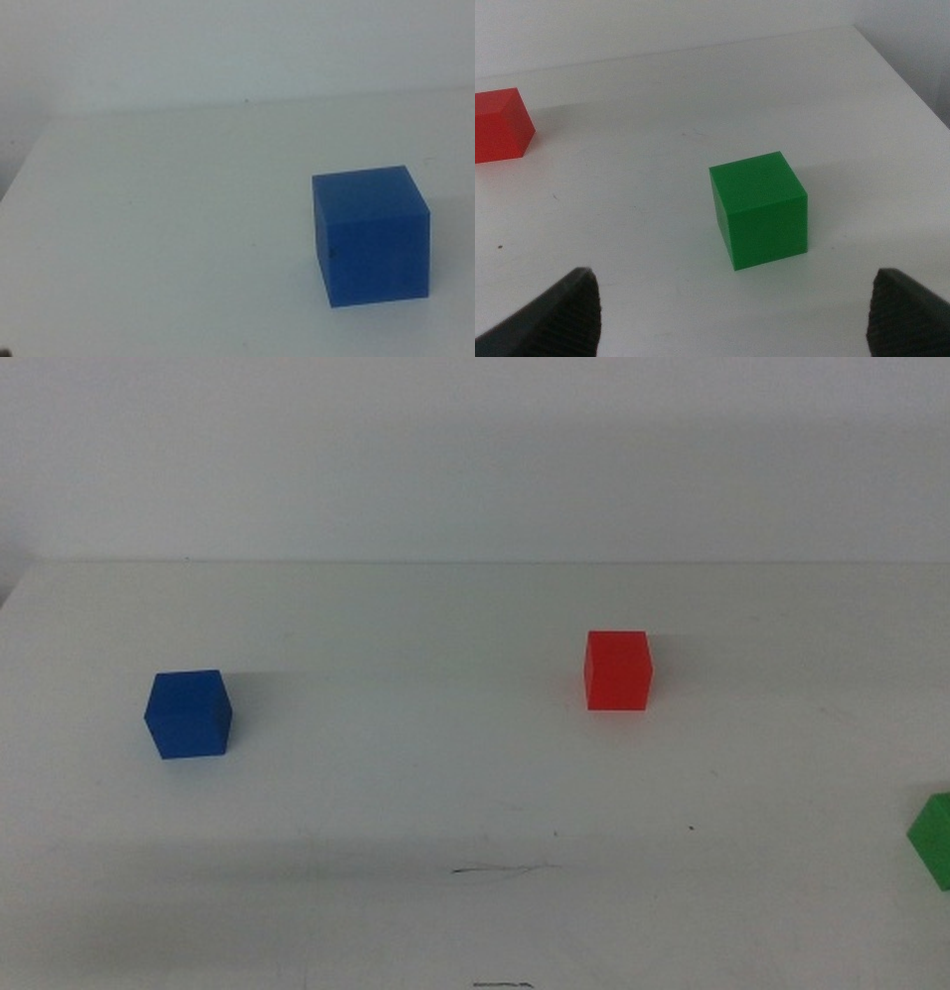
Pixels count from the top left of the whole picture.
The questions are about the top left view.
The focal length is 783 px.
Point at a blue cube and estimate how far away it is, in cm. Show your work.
Location: (373, 238)
Opposite edges: (366, 171), (381, 301)
Size in the image = sqrt((381 - 366)^2 + (301 - 171)^2) = 131 px
Real size ≈ 6.7 cm
Distance = focal length * real size / size in the image = 783 * 6.7 / 131 = 40.0 cm
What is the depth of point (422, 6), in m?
0.60
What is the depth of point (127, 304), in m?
0.42
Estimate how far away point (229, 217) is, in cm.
49.5
